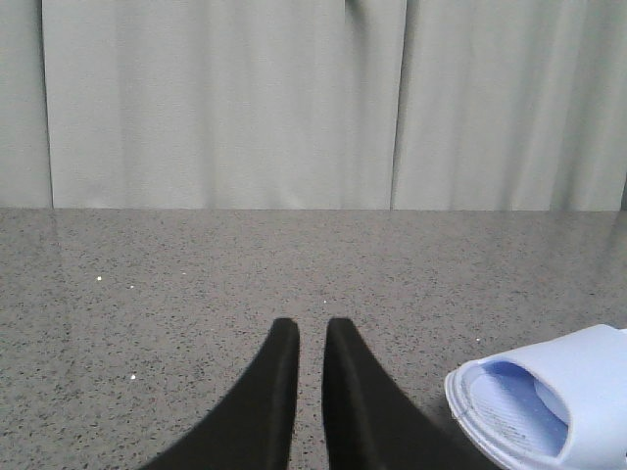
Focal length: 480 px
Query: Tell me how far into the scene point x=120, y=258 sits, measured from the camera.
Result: About 472 mm.
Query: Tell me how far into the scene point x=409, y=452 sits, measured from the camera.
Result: About 66 mm.
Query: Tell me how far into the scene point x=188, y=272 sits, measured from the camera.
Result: About 456 mm.
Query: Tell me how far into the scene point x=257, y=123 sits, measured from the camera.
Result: About 630 mm.
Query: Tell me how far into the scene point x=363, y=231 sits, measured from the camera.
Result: About 596 mm.
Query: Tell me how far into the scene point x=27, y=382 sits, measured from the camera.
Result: About 303 mm.
